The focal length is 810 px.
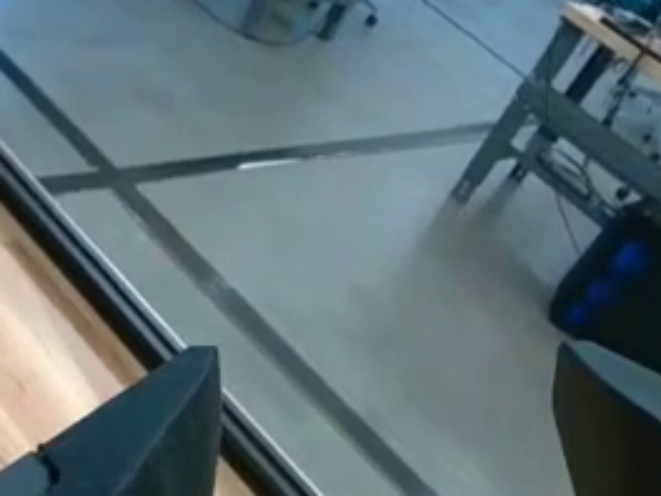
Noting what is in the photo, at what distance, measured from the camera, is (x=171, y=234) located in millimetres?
2180

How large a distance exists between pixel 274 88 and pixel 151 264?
1.39 metres

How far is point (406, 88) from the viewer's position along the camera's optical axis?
3.92 meters

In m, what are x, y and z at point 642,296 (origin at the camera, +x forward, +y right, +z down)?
(2.577, 0.988, 0.154)

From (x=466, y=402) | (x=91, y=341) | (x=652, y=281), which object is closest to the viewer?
(x=91, y=341)

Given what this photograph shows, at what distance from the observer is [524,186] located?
3.66 meters

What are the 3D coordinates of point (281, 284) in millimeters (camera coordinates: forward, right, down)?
(2237, -133, 99)

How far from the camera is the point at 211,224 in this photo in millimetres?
2299

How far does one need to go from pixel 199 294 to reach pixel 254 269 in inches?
9.25

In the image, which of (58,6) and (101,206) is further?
(58,6)

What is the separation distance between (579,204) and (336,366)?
1592 millimetres

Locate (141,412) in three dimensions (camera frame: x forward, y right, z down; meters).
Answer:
(0.083, -0.019, 0.017)

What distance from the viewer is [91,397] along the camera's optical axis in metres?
0.48

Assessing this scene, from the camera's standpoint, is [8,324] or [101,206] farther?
[101,206]

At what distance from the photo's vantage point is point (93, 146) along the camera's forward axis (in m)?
2.33

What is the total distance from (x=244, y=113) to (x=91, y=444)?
9.565ft

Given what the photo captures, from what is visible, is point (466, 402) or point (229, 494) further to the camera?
point (466, 402)

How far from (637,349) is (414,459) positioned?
1.07 metres

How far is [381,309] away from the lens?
236.8 centimetres

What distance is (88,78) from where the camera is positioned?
262.0 centimetres

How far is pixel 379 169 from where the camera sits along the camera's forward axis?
3.09 meters

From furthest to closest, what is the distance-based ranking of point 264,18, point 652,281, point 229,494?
1. point 264,18
2. point 652,281
3. point 229,494

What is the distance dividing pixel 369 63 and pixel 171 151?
1.69 meters
